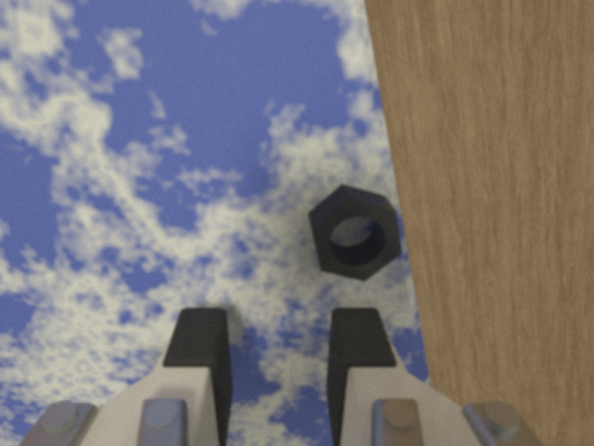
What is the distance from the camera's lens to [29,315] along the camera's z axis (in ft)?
0.29

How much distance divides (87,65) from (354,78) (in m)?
0.05

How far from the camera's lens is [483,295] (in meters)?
1.22

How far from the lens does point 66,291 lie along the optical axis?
86 millimetres

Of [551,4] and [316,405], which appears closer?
[316,405]

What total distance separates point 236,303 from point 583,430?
1918mm

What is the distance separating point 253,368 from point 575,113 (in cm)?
117.7

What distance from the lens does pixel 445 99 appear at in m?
0.96

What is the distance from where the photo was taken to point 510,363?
52.69 inches

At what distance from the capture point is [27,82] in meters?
0.07

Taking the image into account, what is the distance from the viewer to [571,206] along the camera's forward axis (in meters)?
1.11

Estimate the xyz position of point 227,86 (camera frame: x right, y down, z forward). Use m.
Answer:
(-0.013, -0.025, 0.070)

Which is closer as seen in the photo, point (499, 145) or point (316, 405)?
point (316, 405)

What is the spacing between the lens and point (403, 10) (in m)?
0.88

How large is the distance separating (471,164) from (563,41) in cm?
32.5

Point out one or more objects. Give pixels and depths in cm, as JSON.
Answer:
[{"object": "nut", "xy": [363, 252], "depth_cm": 8.1}]

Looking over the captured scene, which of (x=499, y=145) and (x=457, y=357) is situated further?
(x=457, y=357)

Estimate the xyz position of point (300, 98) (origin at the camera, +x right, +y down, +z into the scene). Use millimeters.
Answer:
(1, -23, 72)
